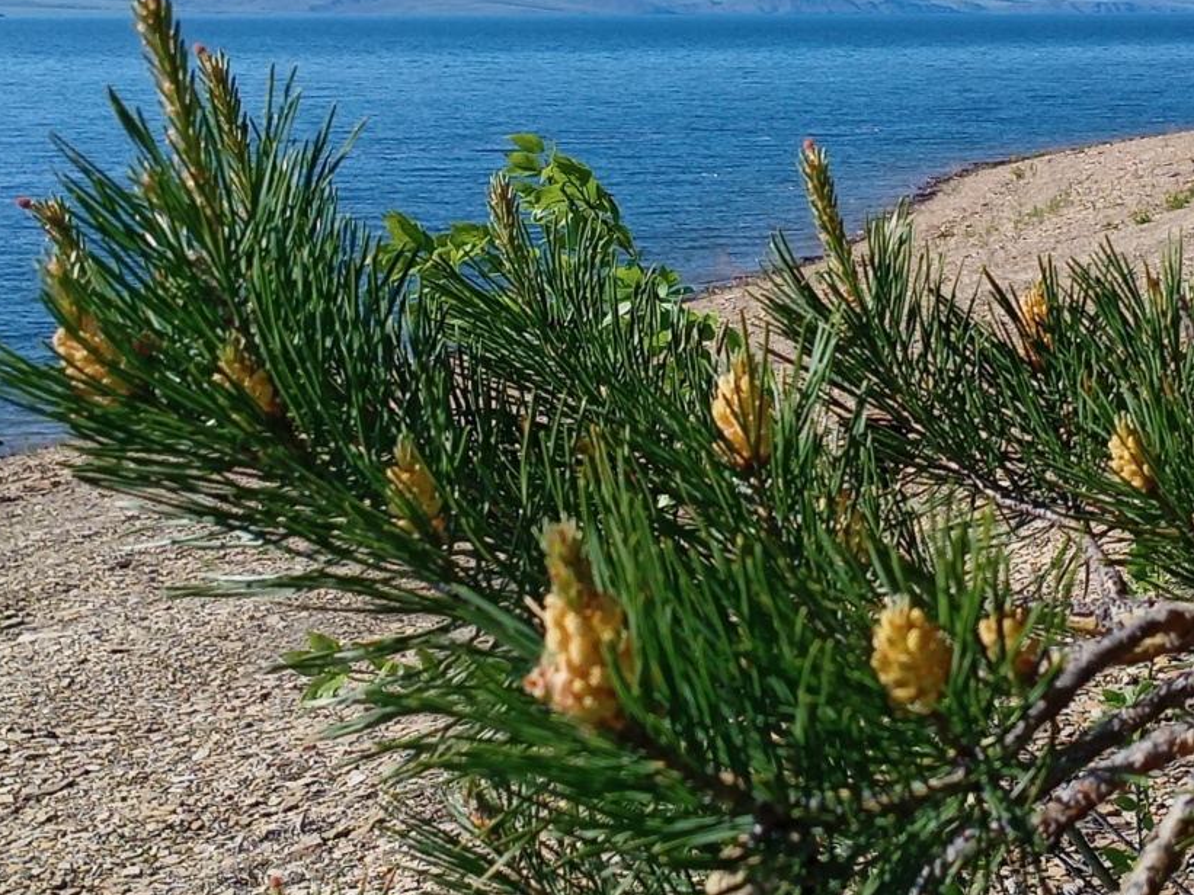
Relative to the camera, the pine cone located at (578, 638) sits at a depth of 13.3 in.
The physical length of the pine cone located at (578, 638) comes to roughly 1.3 in.
